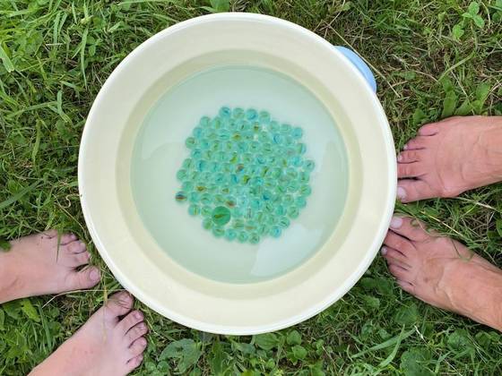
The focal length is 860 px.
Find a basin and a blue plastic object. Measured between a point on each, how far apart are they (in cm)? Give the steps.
Basin: at (160, 149), depth ≈ 108.5 cm
Blue plastic object: at (359, 65), depth ≈ 103.7 cm
Difference in the image plane ≈ 26.4 cm
Depth difference = 108.5 - 103.7 = 4.8 cm
Straight-line distance = √(difference in the image plane² + depth difference²) = √(26.4² + 4.8²) = 26.8 cm
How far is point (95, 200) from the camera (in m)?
0.987
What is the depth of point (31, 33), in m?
1.086
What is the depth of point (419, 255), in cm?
111.6
